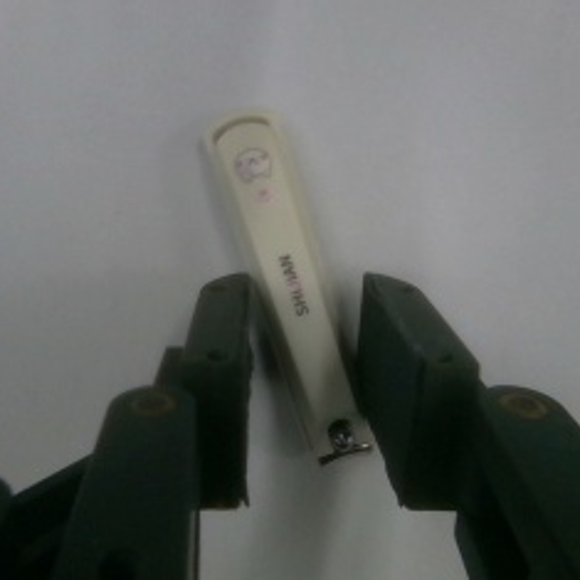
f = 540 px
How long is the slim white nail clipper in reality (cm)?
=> 7.1
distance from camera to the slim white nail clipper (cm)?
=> 10.9
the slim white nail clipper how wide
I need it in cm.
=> 1.1
